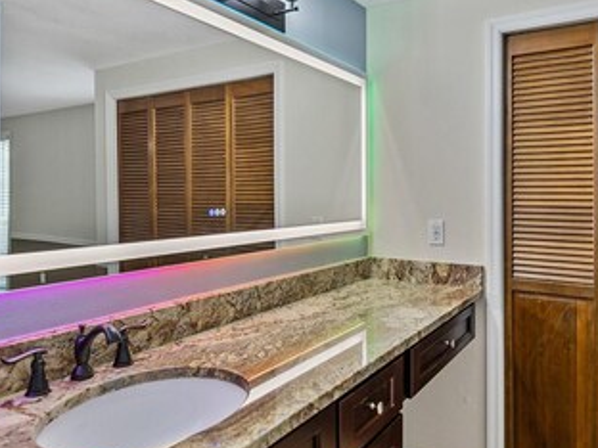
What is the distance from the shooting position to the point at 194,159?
1.68 meters

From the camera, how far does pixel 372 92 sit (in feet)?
8.41

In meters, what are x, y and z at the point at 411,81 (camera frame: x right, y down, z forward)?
(0.53, -0.67, 2.46)

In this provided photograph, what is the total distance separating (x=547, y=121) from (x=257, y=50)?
123 centimetres

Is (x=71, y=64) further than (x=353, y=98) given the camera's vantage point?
No

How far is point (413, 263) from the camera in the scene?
247 cm

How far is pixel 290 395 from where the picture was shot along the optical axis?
3.55 feet

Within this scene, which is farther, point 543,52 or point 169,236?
point 543,52

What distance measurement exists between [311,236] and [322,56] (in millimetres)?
755

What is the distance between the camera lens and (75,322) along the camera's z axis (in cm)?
129

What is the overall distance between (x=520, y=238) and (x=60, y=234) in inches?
71.3

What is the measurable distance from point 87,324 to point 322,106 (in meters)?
1.39

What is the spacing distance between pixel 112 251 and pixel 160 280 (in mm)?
175

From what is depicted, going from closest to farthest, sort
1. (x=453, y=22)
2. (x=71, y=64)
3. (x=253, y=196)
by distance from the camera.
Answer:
1. (x=71, y=64)
2. (x=253, y=196)
3. (x=453, y=22)

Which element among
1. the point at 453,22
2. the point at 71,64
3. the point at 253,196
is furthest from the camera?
the point at 453,22

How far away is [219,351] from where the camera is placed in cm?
140

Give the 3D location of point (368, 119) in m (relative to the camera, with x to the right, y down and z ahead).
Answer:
(0.35, -0.51, 2.57)

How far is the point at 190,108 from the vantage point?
1.69 meters

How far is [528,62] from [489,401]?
1475 mm

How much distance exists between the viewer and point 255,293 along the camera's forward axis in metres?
1.82

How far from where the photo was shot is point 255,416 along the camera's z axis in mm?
982

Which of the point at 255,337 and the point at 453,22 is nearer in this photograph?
the point at 255,337

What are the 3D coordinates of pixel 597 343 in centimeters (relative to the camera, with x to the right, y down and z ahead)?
(120, 48, 207)
